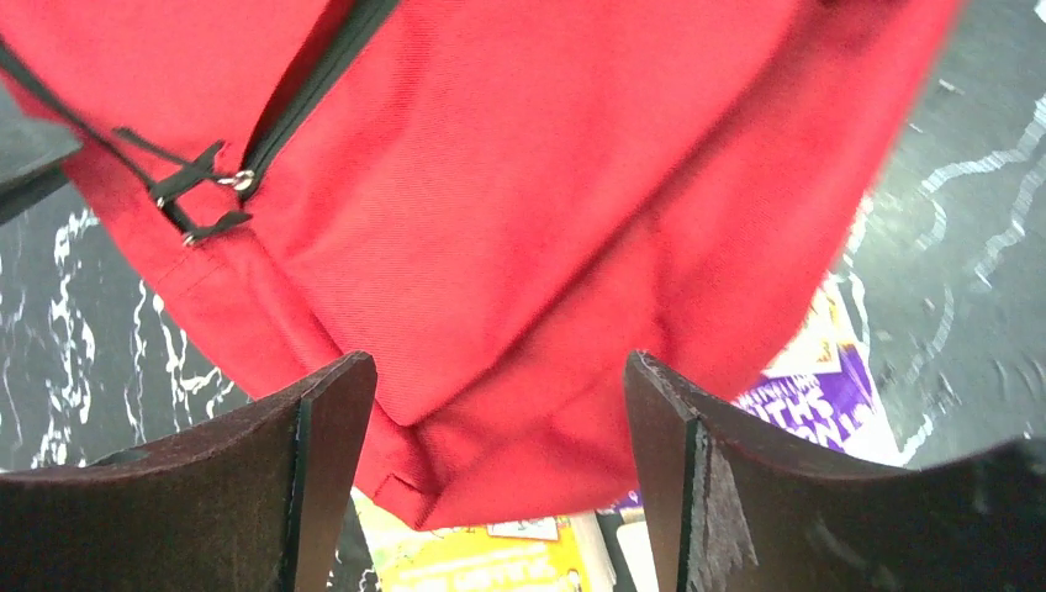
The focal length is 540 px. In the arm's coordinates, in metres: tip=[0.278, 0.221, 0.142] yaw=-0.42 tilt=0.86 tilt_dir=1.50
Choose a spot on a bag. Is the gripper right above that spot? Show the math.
Bag: pixel (495, 191)
Going straight down, the gripper lands at: (569, 331)
Gap right in the image ≈ -0.032 m
Gap up in the image ≈ 0.058 m
Image right, in the arm's axes = (cos(yaw), sin(yaw)) = (cos(-0.42), sin(-0.42)) = (0.913, -0.408)
Image up, in the arm's axes = (-sin(yaw), cos(yaw)) = (0.408, 0.913)
Move = gap right × image right + gap up × image up = -0.032 × (0.913, -0.408) + 0.058 × (0.408, 0.913) = (-0.006, 0.066) m
Target = tip + move = (0.278, 0.221) + (-0.006, 0.066) = (0.272, 0.287) m
Distance to move = √((-0.006)² + 0.066²) = 0.066 m
Lined up (within 0.02 m)? 0.066 ≥ 0.02, so no
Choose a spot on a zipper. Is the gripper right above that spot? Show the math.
Zipper: pixel (339, 54)
Going straight down, the gripper lands at: (569, 331)
Gap right in the image ≈ -0.108 m
Gap up in the image ≈ 0.122 m
Image right, in the arm's axes = (cos(yaw), sin(yaw)) = (cos(-0.42), sin(-0.42)) = (0.913, -0.408)
Image up, in the arm's axes = (-sin(yaw), cos(yaw)) = (0.408, 0.913)
Move = gap right × image right + gap up × image up = -0.108 × (0.913, -0.408) + 0.122 × (0.408, 0.913) = (-0.049, 0.155) m
Target = tip + move = (0.278, 0.221) + (-0.049, 0.155) = (0.229, 0.376) m
Distance to move = √((-0.049)² + 0.155²) = 0.163 m
Lined up (within 0.02 m)? 0.163 ≥ 0.02, so no
